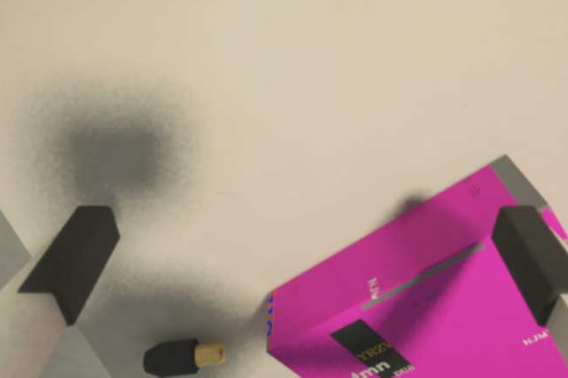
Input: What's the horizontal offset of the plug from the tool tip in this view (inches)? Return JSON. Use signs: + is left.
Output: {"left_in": 2.1}
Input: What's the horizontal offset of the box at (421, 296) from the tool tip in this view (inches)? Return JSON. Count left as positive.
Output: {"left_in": -1.6}
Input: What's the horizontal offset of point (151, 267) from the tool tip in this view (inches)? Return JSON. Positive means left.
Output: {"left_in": 2.5}
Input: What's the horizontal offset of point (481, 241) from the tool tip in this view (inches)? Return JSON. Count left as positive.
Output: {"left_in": -2.2}
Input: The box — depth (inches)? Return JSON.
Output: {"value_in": 5.9}
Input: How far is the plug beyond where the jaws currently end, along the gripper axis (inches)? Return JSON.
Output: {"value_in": 1.0}
